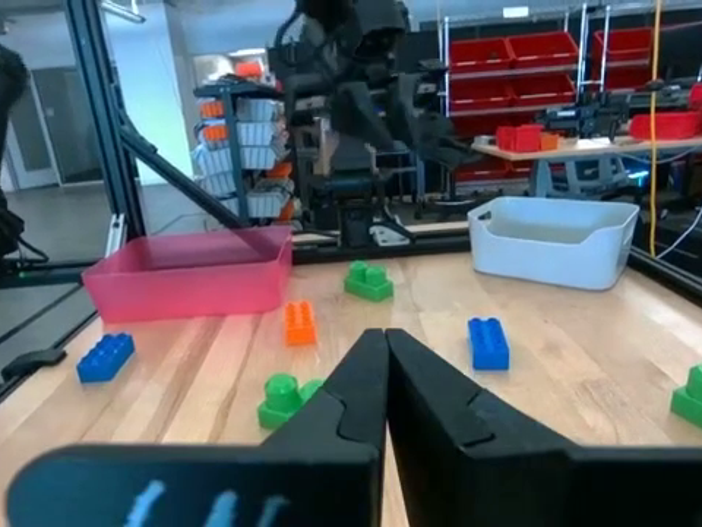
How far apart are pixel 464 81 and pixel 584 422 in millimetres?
3849

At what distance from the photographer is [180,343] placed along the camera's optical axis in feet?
1.720

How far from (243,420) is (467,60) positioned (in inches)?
154.46

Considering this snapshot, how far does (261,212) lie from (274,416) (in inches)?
100.63

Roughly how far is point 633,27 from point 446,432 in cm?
483.8

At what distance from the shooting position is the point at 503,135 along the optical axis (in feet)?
8.327

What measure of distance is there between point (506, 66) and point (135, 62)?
3442 mm

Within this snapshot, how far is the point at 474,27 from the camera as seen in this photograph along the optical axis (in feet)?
13.139

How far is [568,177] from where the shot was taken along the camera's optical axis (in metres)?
3.314

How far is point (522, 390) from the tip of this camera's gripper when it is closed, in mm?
330

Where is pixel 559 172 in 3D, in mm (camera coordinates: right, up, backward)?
(1490, 655, -3421)

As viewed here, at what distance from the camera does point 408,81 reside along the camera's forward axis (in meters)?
0.498

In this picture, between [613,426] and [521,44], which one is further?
[521,44]

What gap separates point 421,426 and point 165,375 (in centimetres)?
44.1

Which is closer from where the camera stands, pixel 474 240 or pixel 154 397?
pixel 154 397

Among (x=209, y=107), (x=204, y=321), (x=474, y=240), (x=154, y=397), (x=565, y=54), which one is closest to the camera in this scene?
(x=154, y=397)

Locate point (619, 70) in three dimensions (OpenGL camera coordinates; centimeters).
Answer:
(209.4, 150.3, -373.0)

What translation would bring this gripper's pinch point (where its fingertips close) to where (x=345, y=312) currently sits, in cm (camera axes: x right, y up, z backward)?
(-1.4, -4.0, -46.0)

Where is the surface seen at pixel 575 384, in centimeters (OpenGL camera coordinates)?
(18.8, -10.1, -39.9)

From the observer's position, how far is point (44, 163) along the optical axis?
4536mm

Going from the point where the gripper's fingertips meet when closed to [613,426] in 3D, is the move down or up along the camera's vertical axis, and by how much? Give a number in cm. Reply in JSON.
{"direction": "down", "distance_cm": 10.0}

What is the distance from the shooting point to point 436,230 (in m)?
0.814

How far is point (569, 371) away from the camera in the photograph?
418mm

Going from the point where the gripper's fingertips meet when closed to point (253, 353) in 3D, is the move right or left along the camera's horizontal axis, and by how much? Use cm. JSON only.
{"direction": "left", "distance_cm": 10.9}

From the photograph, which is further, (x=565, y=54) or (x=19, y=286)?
(x=565, y=54)

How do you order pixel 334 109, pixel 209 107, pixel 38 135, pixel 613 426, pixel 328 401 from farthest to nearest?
1. pixel 38 135
2. pixel 209 107
3. pixel 334 109
4. pixel 613 426
5. pixel 328 401

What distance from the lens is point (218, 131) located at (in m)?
2.625
